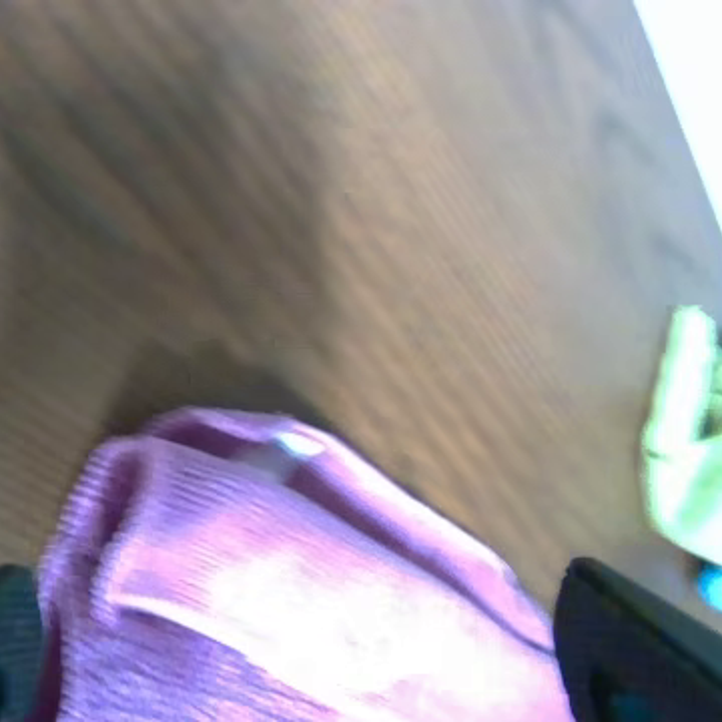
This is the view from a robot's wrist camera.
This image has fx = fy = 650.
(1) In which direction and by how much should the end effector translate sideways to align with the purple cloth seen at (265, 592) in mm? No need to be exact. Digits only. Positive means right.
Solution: -5
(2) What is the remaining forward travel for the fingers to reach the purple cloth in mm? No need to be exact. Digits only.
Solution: 67
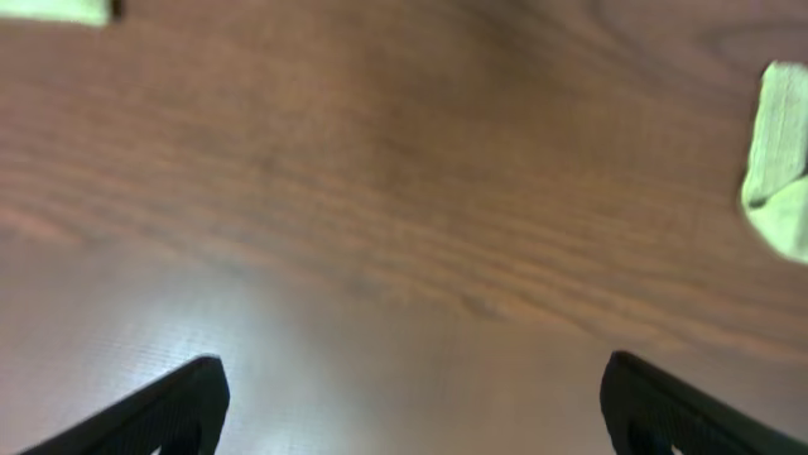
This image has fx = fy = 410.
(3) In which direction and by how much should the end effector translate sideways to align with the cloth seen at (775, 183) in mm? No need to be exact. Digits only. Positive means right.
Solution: 296
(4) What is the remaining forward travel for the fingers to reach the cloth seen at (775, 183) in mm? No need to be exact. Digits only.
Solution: 238
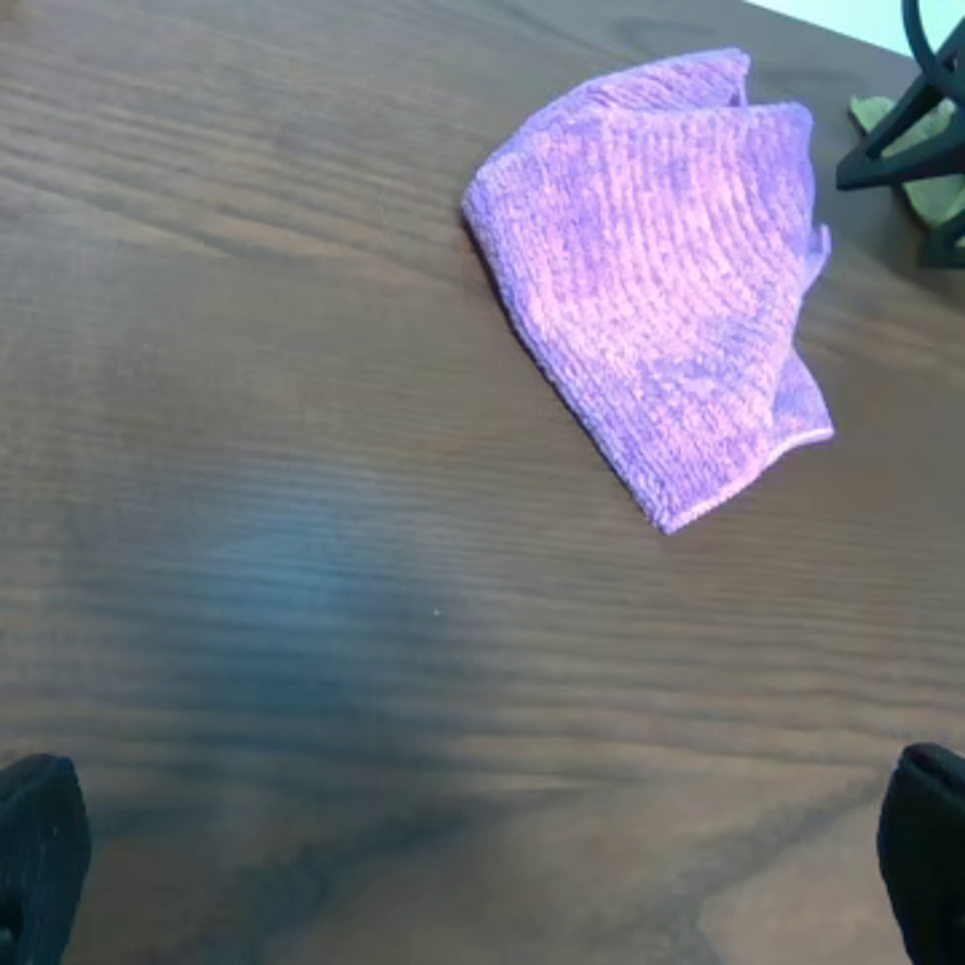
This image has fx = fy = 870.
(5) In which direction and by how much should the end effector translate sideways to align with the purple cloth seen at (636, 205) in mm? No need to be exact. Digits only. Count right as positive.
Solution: 64
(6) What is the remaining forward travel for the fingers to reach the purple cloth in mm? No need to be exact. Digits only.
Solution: 269
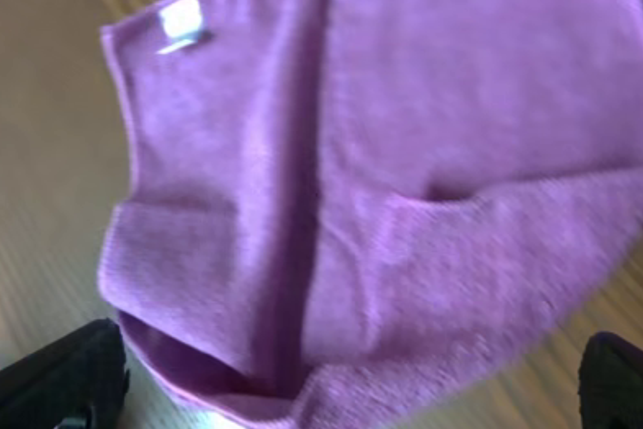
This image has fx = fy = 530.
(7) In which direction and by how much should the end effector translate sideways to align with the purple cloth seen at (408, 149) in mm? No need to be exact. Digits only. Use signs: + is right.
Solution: 28
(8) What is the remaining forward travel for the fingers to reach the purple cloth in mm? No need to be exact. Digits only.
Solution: 178
